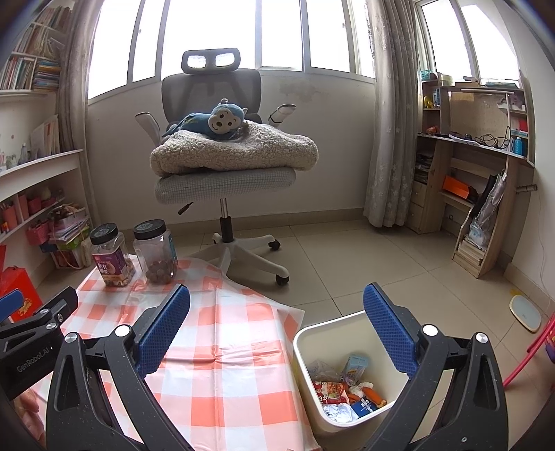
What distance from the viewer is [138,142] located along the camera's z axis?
3.530 feet

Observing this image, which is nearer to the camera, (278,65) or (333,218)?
(278,65)

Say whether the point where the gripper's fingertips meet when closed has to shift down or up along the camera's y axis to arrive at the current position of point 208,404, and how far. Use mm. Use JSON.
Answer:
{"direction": "down", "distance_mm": 237}

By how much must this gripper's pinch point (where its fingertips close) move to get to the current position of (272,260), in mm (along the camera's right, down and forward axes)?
(-26, 134, 967)

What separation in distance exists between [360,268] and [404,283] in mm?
244

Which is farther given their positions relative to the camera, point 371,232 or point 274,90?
point 371,232

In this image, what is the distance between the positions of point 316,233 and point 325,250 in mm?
215

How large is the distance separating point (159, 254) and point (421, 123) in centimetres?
193.0

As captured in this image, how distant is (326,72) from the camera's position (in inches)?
44.62

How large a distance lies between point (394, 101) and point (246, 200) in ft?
3.76

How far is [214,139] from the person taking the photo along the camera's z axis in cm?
64.4

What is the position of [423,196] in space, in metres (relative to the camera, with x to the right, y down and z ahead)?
(1.001, -0.209, 1.218)

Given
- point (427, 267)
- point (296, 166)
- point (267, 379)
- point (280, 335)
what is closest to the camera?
point (267, 379)

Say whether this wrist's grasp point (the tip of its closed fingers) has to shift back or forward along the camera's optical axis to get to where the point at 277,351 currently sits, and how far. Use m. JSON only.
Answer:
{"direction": "forward", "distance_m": 0.210}

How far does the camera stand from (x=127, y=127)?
40.02 inches

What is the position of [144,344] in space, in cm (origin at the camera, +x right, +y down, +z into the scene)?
(-5.2, 4.6, 6.3)

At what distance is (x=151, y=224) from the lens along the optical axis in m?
0.49

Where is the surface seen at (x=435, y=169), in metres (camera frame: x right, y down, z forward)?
(1.080, -0.389, 1.130)

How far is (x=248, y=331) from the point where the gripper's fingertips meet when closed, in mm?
310

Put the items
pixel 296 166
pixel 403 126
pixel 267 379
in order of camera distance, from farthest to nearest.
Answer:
1. pixel 403 126
2. pixel 296 166
3. pixel 267 379

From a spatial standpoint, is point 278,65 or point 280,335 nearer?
point 280,335

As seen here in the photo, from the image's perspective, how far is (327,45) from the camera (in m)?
1.07

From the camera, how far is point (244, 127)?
0.68 m

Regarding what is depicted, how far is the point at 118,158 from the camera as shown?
3.510 feet

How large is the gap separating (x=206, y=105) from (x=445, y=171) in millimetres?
1594

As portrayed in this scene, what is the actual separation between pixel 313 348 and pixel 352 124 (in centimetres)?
139.5

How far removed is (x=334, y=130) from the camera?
1300 mm
